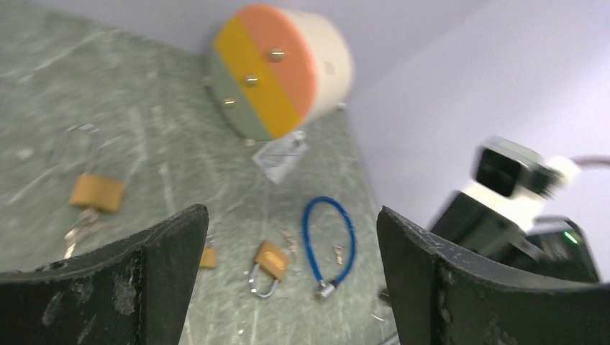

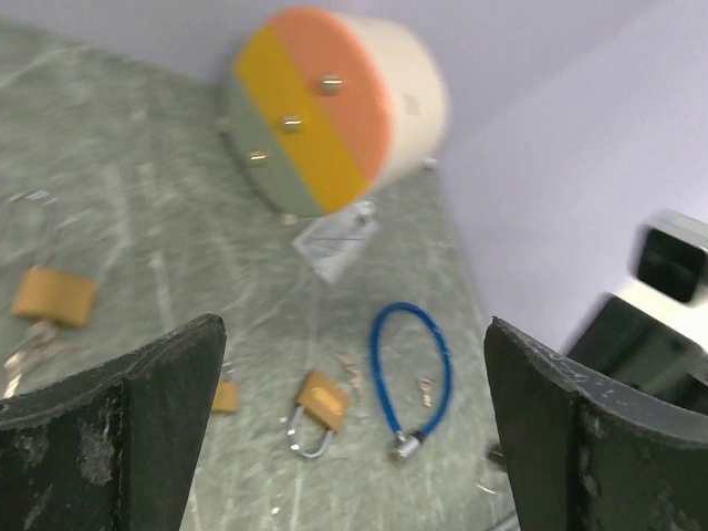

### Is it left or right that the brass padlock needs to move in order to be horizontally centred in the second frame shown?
right

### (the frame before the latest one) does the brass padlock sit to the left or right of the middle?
left

